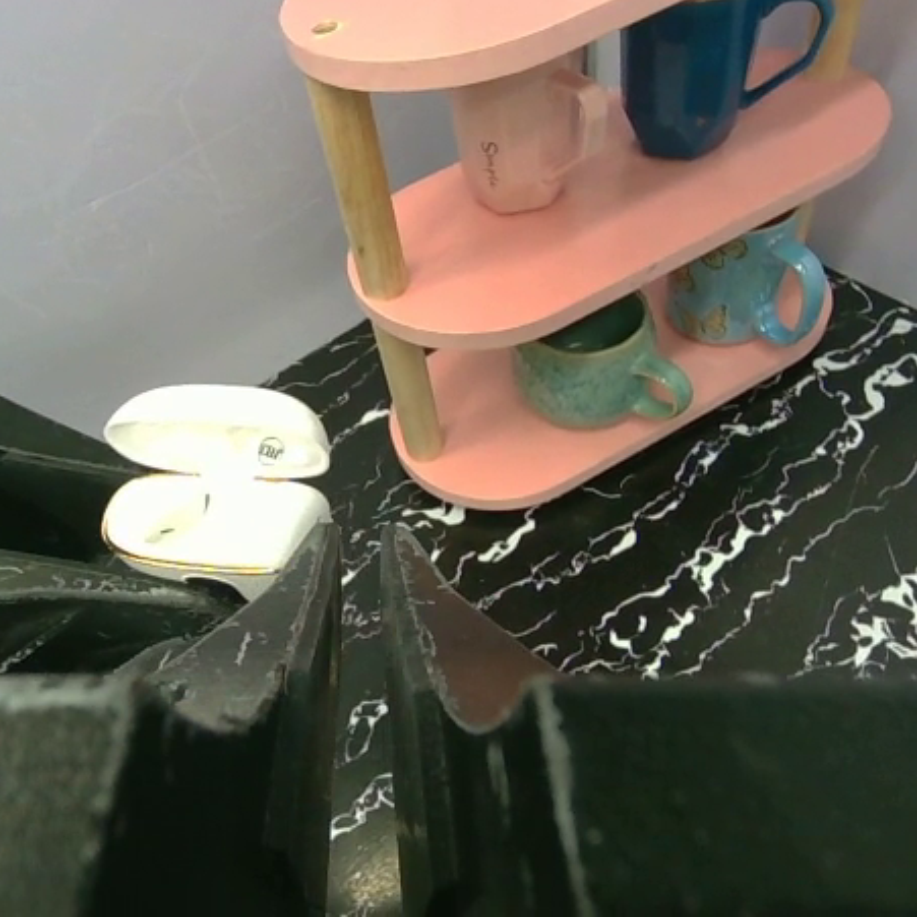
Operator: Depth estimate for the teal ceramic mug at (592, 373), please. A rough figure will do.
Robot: In camera coordinates, the teal ceramic mug at (592, 373) has a depth of 22 inches.
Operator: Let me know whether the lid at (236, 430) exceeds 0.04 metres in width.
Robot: No.
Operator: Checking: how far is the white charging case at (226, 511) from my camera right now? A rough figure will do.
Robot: From the lens, the white charging case at (226, 511) is about 7 inches away.
